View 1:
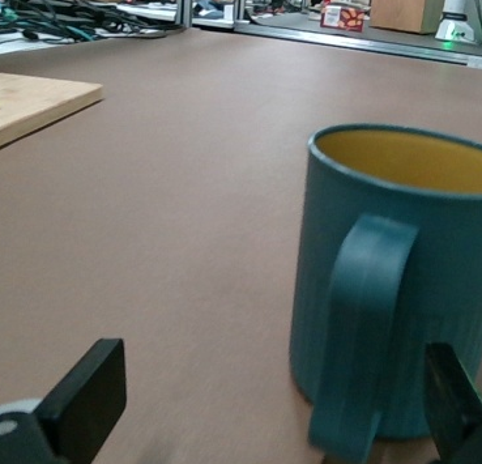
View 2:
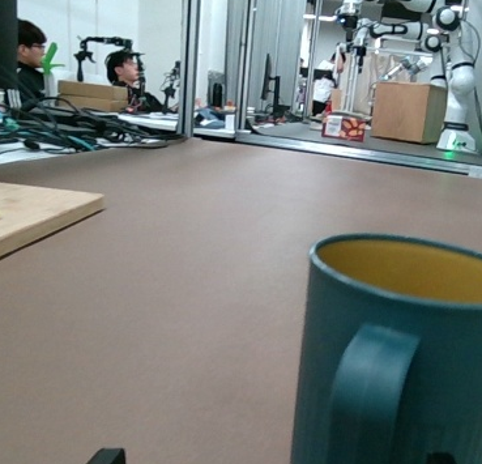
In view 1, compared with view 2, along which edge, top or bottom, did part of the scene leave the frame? top
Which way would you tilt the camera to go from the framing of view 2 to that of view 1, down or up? down
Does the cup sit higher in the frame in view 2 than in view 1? no
